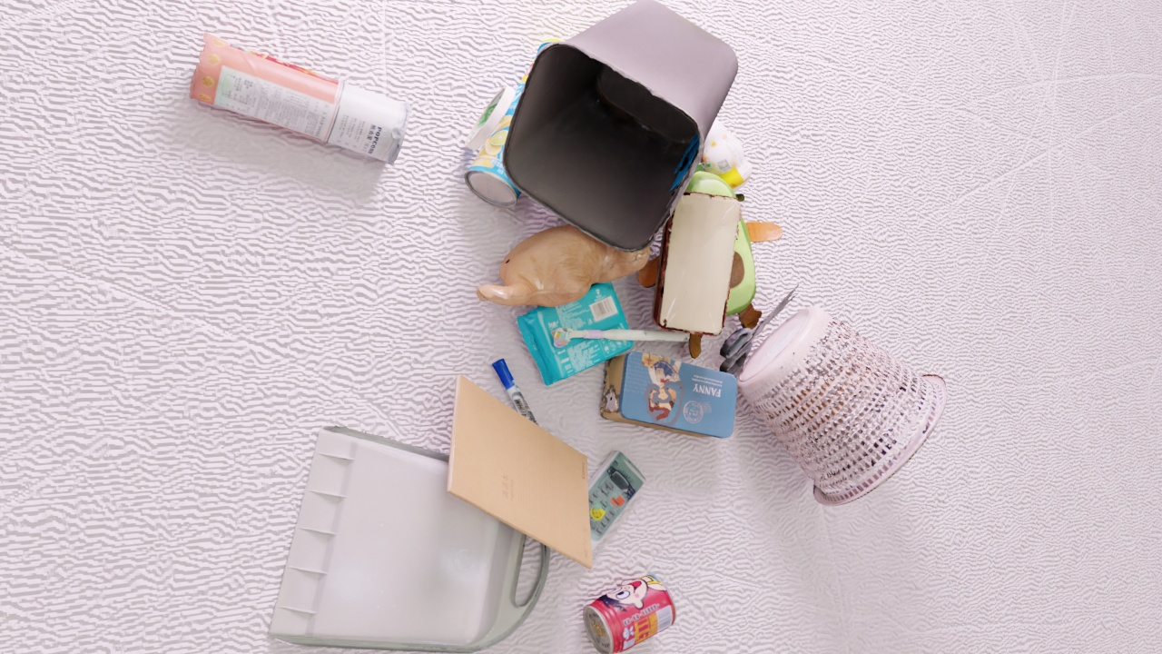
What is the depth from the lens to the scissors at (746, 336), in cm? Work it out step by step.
Opposite edges: (796, 287), (734, 374)
Physical span parallel to the image plane ≈ 14.7 cm
Apparent span = √((796 − 734)² + (374 − 287)²) = 107 px
Focal length ≈ 830 px
Distance = focal length × physical span / apparent span = 830 × 14.7 / 107 = 114.0 cm
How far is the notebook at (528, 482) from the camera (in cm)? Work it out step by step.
Opposite edges: (460, 377), (590, 566)
Physical span parallel to the image plane ≈ 24.9 cm
Apparent span = √((590 − 460)² + (566 − 377)²) = 229 px
Distance = focal length × physical span / apparent span = 830 × 24.9 / 229 = 90.2 cm
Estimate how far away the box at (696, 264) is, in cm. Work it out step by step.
Opposite edges: (706, 194), (686, 332)
Physical span parallel to the image plane ≈ 16.8 cm
Apparent span = √((706 − 686)² + (332 − 194)²) = 139 px
Distance = focal length × physical span / apparent span = 830 × 16.8 / 139 = 100.3 cm
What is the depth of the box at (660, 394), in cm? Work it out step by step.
Opposite edges: (604, 381), (736, 406)
Physical span parallel to the image plane ≈ 17.0 cm
Apparent span = √((736 − 604)² + (406 − 381)²) = 134 px
Distance = focal length × physical span / apparent span = 830 × 17.0 / 134 = 105.3 cm
